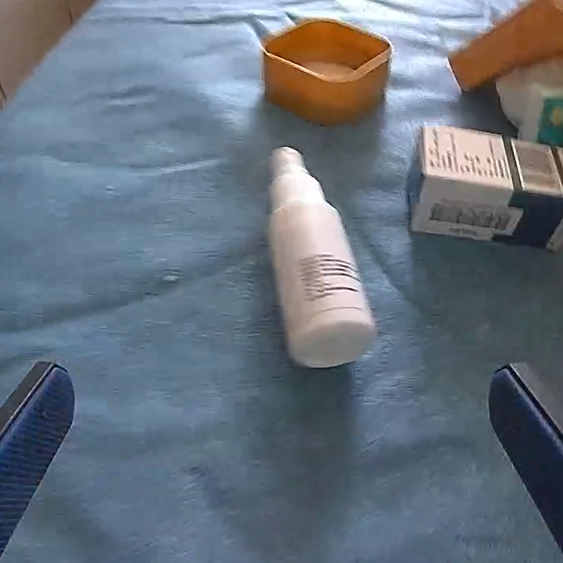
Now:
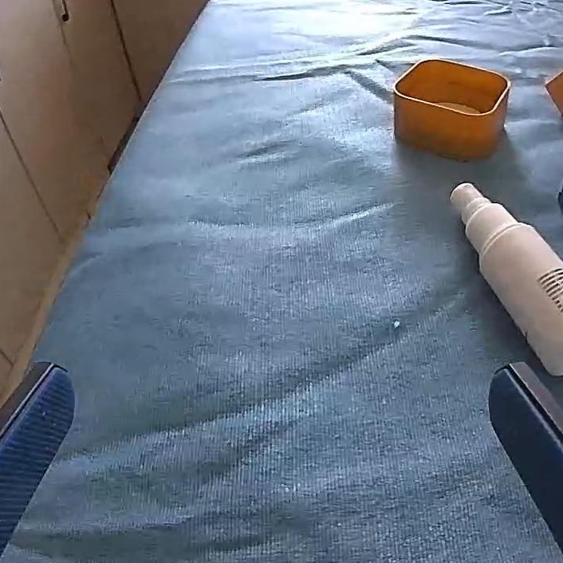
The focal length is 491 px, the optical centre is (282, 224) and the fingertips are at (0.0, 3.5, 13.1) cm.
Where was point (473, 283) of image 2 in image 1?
[264, 252]
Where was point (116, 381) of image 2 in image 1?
out of view
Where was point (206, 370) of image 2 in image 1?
[0, 290]
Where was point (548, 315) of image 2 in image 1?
[298, 301]
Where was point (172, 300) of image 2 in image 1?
[0, 226]
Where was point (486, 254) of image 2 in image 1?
[270, 225]
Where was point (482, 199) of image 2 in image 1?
[296, 168]
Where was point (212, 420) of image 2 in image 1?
out of view
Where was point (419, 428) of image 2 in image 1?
[154, 381]
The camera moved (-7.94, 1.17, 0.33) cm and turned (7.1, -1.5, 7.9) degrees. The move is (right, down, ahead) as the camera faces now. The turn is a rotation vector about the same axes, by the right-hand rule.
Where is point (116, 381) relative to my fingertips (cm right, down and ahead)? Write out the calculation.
In image 1: out of view, so can't triangulate
Depth by eye ≈ 17.7 cm
Right of the camera ≈ -6.5 cm
Down from the camera ≈ 6.1 cm
Offset = (right, down, depth) - fingertips = (-6.5, 6.1, 17.7) - (0.0, 3.5, 13.1) = (-6.5, 2.6, 4.6) cm
Between the fingers? no
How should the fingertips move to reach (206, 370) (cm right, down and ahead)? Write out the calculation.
In image 1: (0, 290)
Lens distortion: too large to triangulate
Depth by eye ≈ 17.9 cm
Right of the camera ≈ -2.9 cm
Down from the camera ≈ 5.5 cm
Offset = (right, down, depth) - fingertips = (-2.9, 5.5, 17.9) - (0.0, 3.5, 13.1) = (-2.9, 2.0, 4.8) cm
Between the fingers? no
